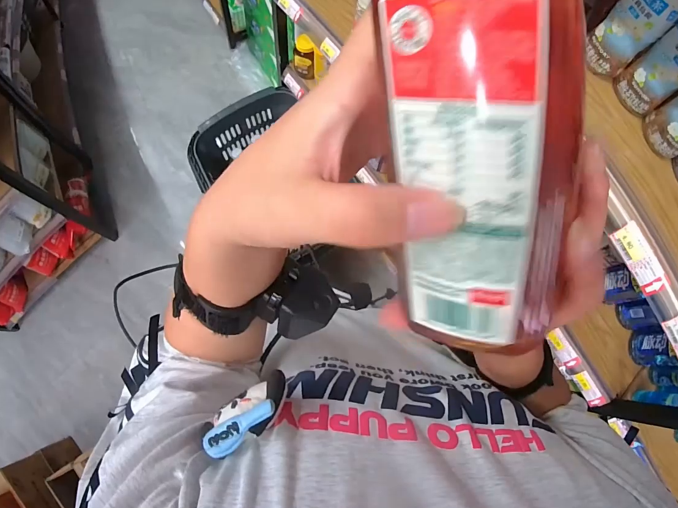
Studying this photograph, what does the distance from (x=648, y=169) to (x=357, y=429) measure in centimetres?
42.8

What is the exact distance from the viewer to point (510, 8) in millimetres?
65

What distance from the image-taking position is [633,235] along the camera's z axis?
0.32 meters

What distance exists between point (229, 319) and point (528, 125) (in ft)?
0.64

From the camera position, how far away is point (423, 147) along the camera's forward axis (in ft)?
0.32

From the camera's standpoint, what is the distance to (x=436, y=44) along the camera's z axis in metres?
0.08

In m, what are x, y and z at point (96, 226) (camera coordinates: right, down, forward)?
(-1.020, -0.097, 1.329)

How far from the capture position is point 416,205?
0.316ft

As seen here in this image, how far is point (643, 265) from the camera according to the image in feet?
1.06

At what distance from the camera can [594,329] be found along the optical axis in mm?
590

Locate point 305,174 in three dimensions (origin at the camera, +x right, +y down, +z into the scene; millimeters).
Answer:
(-11, -25, 116)

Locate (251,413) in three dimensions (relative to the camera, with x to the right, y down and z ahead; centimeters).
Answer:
(-4.3, 7.4, 16.3)

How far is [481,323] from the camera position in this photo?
11.5 centimetres

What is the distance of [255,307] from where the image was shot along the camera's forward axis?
23.2 centimetres
